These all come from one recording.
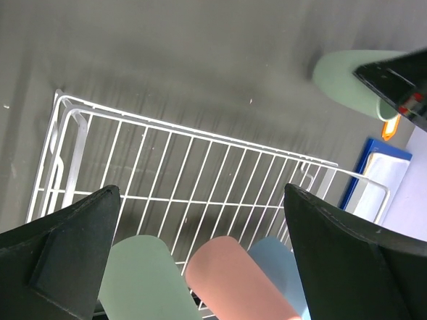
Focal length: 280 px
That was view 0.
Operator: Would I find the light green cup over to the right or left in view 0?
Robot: left
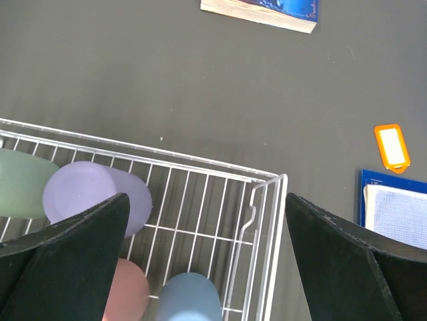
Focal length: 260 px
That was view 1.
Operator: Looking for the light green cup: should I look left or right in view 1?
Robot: left
